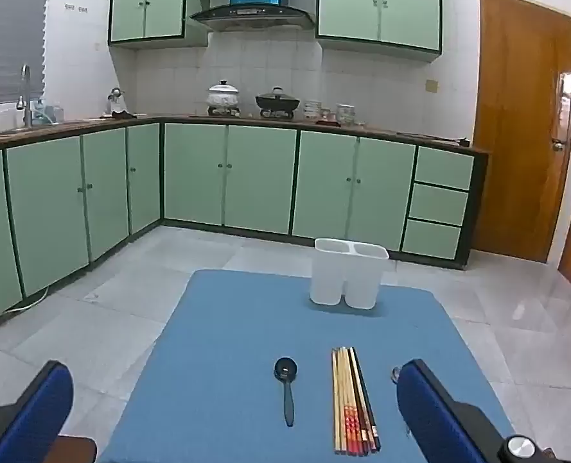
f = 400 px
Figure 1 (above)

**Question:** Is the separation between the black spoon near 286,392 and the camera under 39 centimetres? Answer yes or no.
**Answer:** no

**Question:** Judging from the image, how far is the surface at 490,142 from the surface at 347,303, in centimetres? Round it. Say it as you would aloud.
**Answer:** two hundred forty-six centimetres

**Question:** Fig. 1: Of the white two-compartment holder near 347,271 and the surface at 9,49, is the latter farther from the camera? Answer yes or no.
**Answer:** yes

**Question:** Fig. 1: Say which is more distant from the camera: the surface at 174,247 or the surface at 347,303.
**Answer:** the surface at 174,247

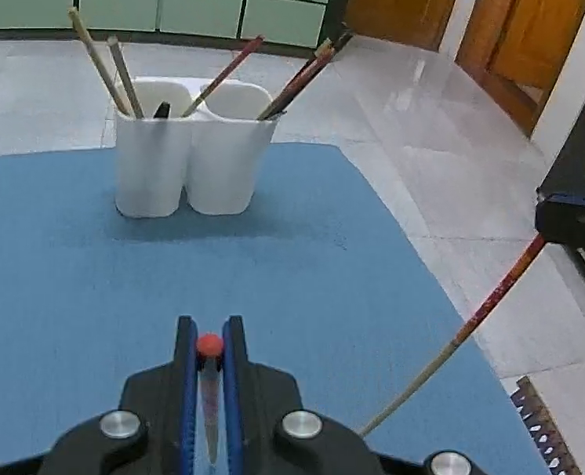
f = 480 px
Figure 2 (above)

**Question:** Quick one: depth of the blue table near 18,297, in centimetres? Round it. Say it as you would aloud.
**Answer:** thirty-six centimetres

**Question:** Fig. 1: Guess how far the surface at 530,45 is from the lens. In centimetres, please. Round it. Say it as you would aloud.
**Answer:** two hundred thirty-four centimetres

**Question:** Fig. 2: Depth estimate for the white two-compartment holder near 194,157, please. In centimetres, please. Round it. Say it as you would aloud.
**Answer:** forty-four centimetres

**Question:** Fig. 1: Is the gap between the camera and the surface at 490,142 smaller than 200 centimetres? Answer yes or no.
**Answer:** no

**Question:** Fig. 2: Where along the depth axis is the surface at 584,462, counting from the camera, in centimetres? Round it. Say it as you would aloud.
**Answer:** ninety-six centimetres

